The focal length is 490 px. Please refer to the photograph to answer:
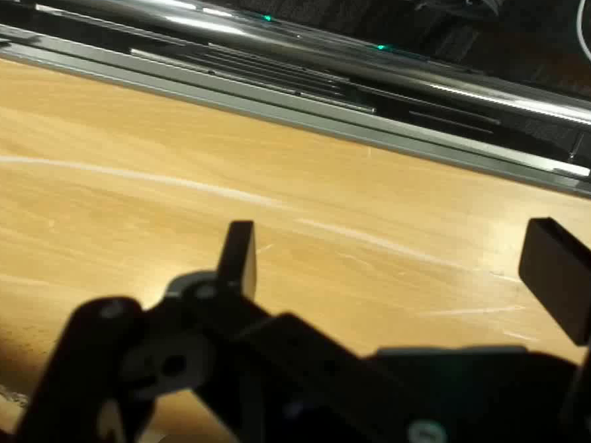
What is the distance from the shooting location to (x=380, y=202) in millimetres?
363

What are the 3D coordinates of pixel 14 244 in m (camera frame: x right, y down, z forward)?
(-0.223, 0.018, 0.397)

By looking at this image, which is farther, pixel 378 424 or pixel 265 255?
pixel 265 255

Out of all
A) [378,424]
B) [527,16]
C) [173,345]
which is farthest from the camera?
[527,16]

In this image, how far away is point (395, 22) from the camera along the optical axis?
103.4cm

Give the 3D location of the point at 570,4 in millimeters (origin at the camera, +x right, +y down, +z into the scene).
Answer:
(567, -447, 975)

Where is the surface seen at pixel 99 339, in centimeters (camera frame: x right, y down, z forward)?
(-3.8, 2.3, 9.6)

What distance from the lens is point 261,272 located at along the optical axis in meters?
0.386

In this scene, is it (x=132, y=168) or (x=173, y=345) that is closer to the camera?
(x=173, y=345)

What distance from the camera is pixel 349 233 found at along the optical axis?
1.219 feet

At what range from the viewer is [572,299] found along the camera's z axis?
0.427 feet

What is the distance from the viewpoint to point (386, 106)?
36.9 cm

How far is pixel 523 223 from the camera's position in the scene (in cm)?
35.6

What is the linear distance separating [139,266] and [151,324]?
297 millimetres

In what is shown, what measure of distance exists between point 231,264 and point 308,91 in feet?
0.858

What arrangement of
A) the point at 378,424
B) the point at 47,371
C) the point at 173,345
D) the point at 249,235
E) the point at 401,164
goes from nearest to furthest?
the point at 378,424 < the point at 47,371 < the point at 173,345 < the point at 249,235 < the point at 401,164

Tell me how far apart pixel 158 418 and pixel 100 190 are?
0.657 ft

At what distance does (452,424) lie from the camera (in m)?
0.070

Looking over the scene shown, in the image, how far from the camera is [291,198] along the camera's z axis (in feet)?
1.210

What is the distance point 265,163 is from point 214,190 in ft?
0.146

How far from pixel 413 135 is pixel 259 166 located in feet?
0.384

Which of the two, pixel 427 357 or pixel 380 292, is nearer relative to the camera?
pixel 427 357

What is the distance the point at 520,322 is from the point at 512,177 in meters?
0.117
